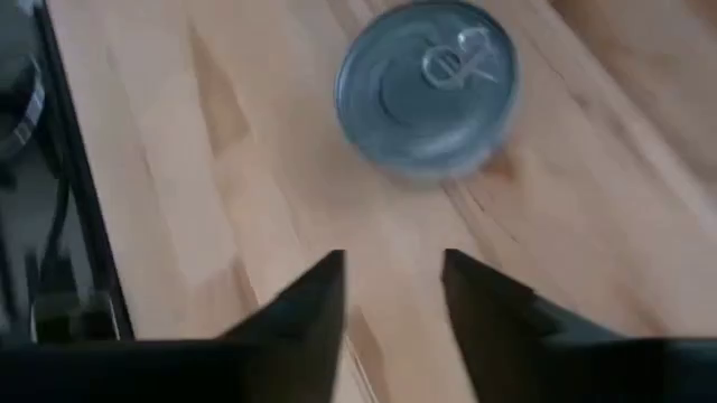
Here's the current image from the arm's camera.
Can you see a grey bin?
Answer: no
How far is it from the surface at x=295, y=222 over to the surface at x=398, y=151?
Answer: 0.079 m
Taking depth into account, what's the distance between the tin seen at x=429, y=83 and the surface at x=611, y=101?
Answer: 0.089 m
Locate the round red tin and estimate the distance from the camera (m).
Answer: This photo doesn't show any round red tin.
